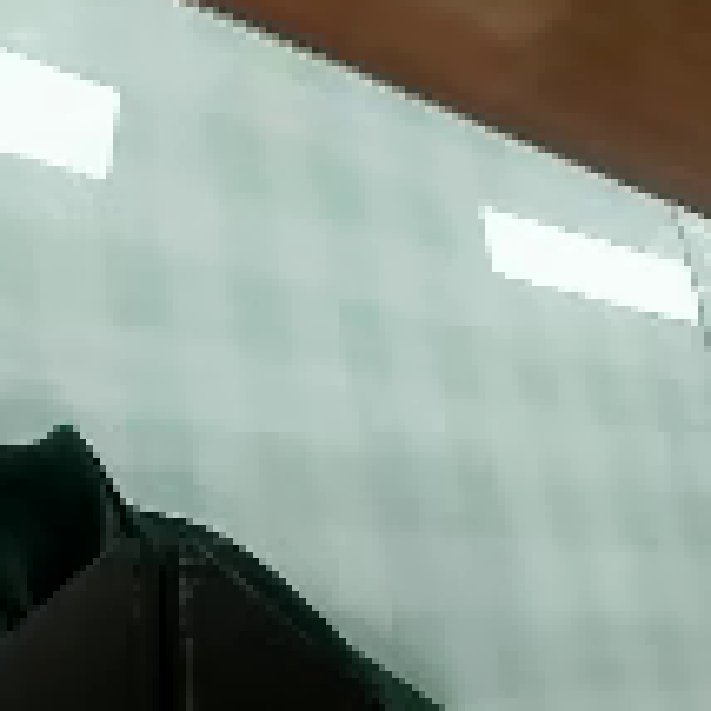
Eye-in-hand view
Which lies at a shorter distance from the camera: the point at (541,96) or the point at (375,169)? point at (375,169)
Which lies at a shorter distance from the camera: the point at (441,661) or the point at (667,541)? point at (441,661)
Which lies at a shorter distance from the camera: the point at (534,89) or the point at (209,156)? point at (209,156)
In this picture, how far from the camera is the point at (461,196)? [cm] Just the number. 89.5
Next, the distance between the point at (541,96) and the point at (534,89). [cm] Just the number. 2.0
